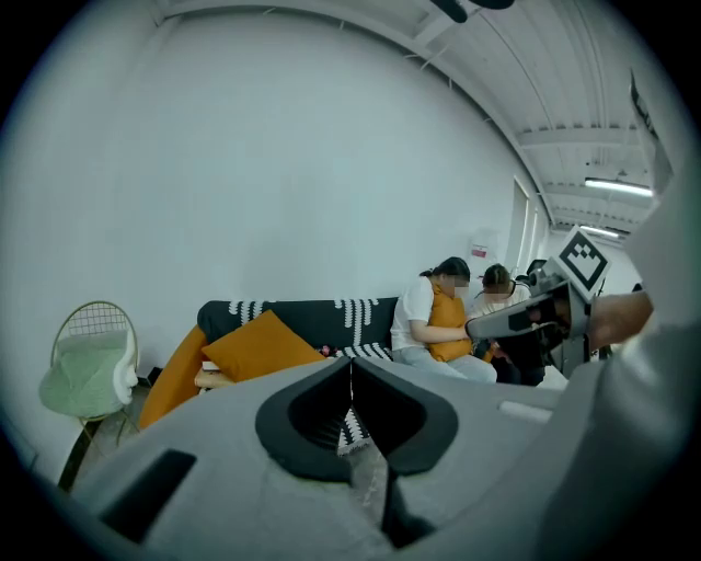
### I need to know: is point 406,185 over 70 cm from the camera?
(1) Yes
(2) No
1

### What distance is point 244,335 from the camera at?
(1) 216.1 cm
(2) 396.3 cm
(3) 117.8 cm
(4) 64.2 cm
4

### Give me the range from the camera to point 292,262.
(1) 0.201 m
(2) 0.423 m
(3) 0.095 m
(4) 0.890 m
4

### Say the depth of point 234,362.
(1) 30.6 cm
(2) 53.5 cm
2

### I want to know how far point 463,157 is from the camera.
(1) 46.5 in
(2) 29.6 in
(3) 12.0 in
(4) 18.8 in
1

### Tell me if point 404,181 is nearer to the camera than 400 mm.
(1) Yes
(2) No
2

